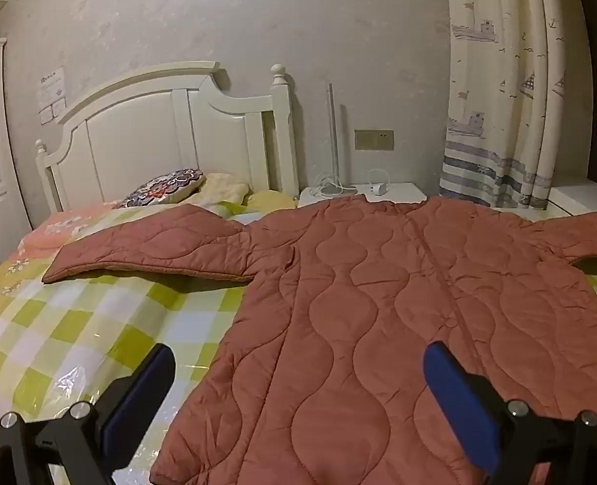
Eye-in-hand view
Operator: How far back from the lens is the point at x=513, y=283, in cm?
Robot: 31.7cm
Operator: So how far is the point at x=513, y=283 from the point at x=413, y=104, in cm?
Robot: 106.7cm
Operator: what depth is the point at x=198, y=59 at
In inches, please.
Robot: 43.8in
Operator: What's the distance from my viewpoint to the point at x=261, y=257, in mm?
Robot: 427mm
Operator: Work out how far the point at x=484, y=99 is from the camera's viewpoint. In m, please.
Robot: 0.803m
